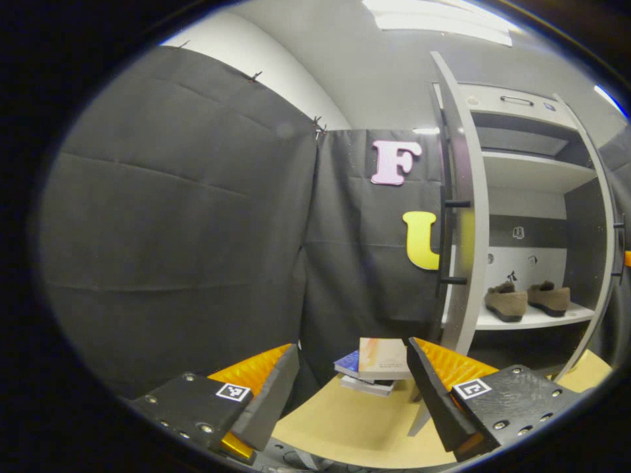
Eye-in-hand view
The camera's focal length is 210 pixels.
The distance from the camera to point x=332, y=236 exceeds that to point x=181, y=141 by 20.5 inches.
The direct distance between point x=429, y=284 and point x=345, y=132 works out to 40.7 inches.
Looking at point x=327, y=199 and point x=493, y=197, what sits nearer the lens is point x=493, y=197.
